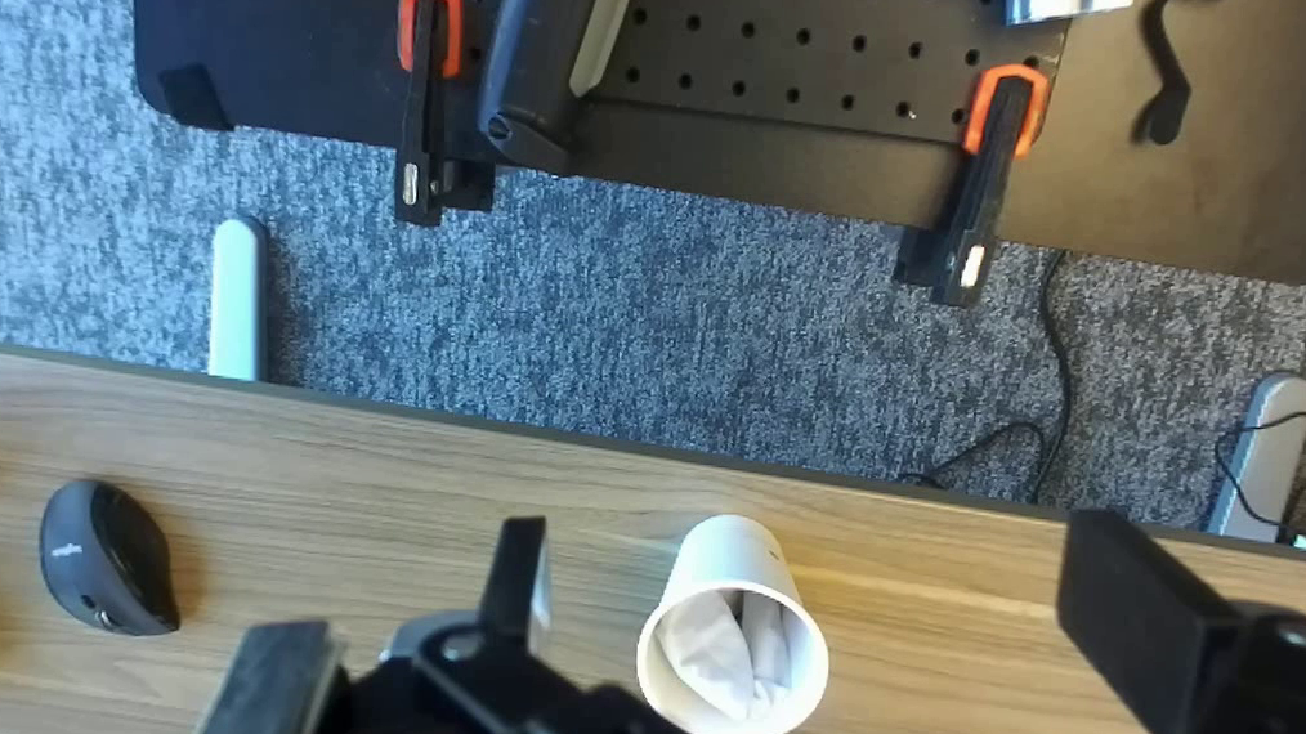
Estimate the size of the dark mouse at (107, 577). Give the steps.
Physical size ≈ 9.1 cm
Opposite edges: (93, 481), (116, 631)
Size in pixels = sqrt((116 - 93)^2 + (631 - 481)^2) = 152 px
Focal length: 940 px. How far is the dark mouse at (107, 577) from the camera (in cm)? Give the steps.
Distance = focal length * physical size / size in pixels = 940 * 9.1 / 152 = 56.3 cm
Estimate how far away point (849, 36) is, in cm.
42.9
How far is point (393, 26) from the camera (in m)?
0.461
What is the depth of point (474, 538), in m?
0.560
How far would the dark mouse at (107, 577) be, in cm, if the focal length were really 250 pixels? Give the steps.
Distance = focal length * physical size / size in pixels = 250 * 9.1 / 152 = 15.0 cm
